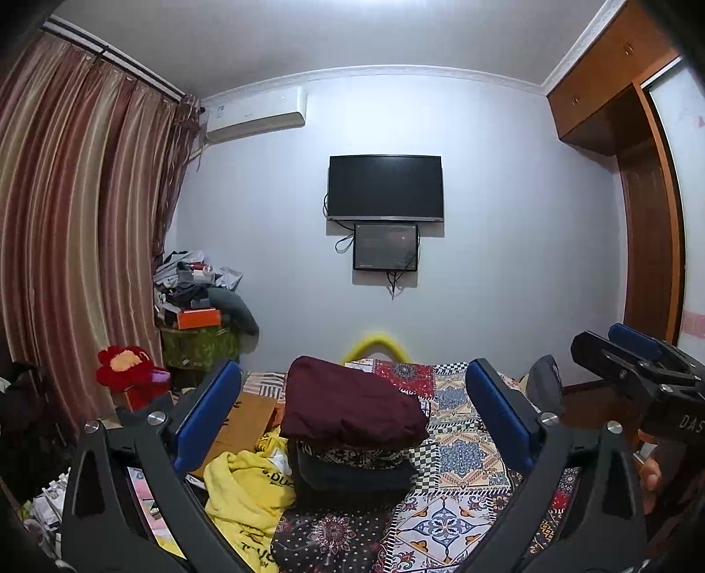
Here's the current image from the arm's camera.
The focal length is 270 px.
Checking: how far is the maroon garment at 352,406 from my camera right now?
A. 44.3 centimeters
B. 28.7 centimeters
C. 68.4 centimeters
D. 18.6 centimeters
A. 44.3 centimeters
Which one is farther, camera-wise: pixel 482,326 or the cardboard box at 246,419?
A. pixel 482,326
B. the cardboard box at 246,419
A. pixel 482,326
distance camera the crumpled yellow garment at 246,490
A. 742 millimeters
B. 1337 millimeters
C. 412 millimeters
C. 412 millimeters
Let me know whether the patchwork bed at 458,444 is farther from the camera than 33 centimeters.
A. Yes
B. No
A. Yes
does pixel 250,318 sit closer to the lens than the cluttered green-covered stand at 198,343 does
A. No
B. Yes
A. No
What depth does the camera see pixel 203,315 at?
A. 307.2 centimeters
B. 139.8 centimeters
B. 139.8 centimeters
